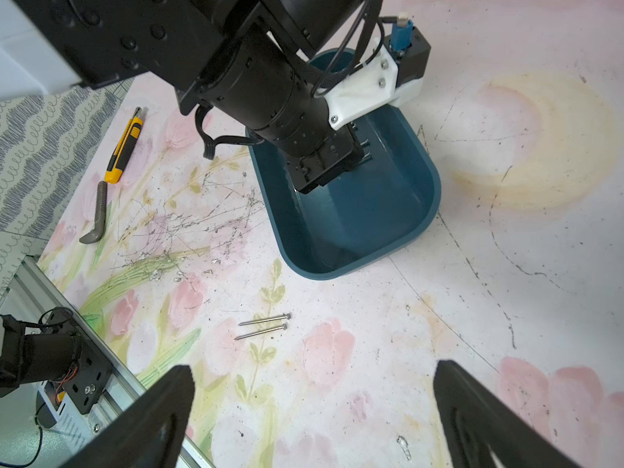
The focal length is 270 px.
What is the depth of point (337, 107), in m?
0.228
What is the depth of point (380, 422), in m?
0.255
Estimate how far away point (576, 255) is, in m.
0.233
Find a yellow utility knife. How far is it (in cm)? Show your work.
Pixel: (121, 156)
Edge pixels: (108, 182), (141, 114)
Apparent span = sqrt((141 - 108)^2 + (182 - 114)^2) = 76 px
Physical span ≈ 14.5 cm
Distance = focal length * physical span / apparent span = 270 * 14.5 / 76 = 51.5 cm
